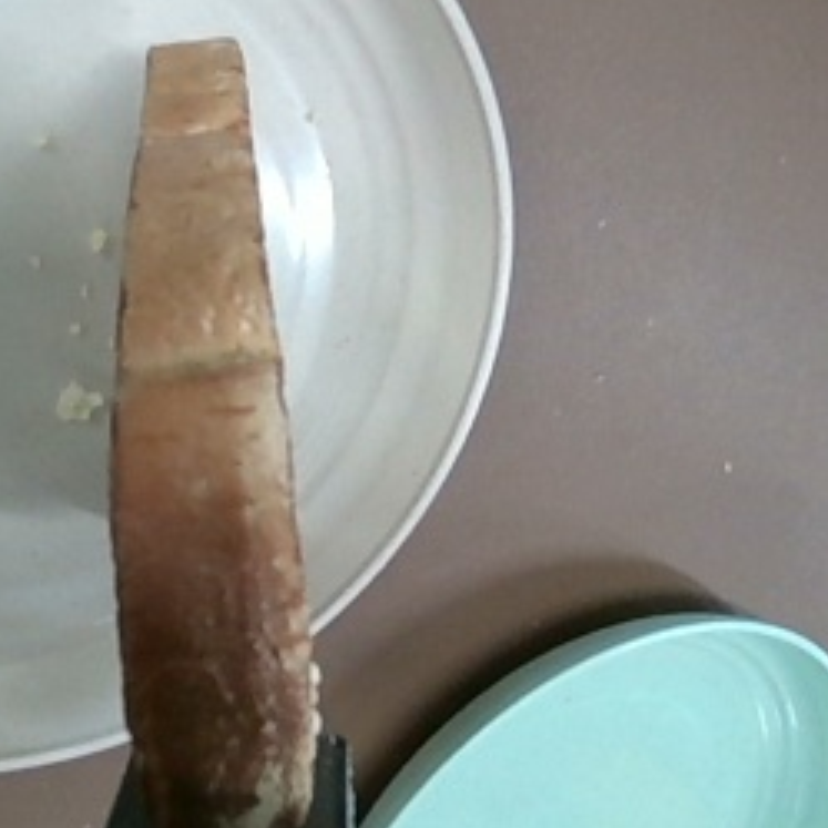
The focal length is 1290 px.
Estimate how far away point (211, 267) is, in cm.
15.7
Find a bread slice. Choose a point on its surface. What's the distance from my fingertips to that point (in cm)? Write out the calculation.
Where the fingertips would meet: pixel (236, 810), depth: about 16.4 cm
Bread slice: pixel (207, 523), depth: about 12.7 cm
Ahead = object depth - fingertip depth = 12.7 - 16.4 = -3.7 cm
Right of the fingertips: about 0.0 cm
Down from the fingertips: about -4.3 cm
Straight-line distance = sqrt(ahead^2 + right^2 + down^2) = sqrt((-3.7)^2 + 0.0^2 + (-4.3)^2) = 5.7 cm
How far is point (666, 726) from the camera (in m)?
0.402
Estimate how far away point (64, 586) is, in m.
0.284
